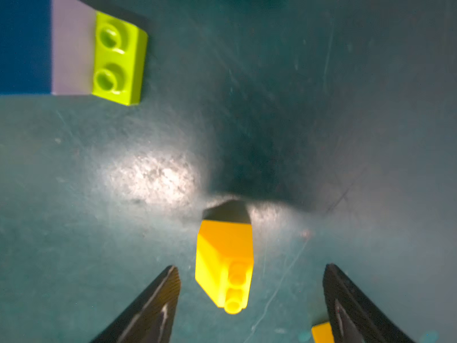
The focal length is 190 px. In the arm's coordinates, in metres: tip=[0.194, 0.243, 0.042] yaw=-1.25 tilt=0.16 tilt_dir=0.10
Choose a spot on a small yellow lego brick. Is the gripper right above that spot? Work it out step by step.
Small yellow lego brick: pixel (122, 41)
Going straight down, the gripper lands at: (247, 278)
Error right in the image ≈ -0.054 m
Error up in the image ≈ 0.100 m
Image right, in the arm's axes = (cos(yaw), sin(yaw)) = (cos(-1.25), sin(-1.25)) = (0.315, -0.949)
Image up, in the arm's axes = (-sin(yaw), cos(yaw)) = (0.949, 0.315)
Move = error right * image right + error up * image up = -0.054 * (0.315, -0.949) + 0.100 * (0.949, 0.315) = (0.078, 0.083) m
Target = tip + move = (0.194, 0.243) + (0.078, 0.083) = (0.272, 0.326) m
Distance to move = sqrt(0.078^2 + 0.083^2) = 0.114 m
Lined up (within 0.02 m)? 0.114 >= 0.02, so no
